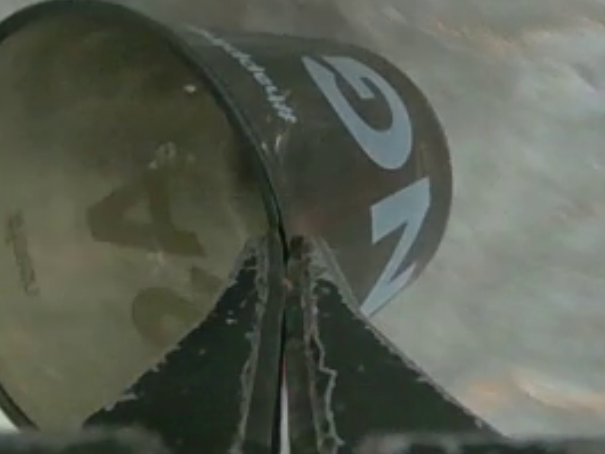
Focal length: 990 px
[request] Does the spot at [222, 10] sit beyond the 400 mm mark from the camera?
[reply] no
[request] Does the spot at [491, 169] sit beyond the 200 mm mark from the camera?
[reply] yes
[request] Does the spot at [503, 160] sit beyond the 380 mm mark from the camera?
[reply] no
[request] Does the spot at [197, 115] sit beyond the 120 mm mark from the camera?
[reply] yes
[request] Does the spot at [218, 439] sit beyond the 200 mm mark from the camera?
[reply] no
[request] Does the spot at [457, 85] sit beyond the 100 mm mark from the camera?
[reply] yes
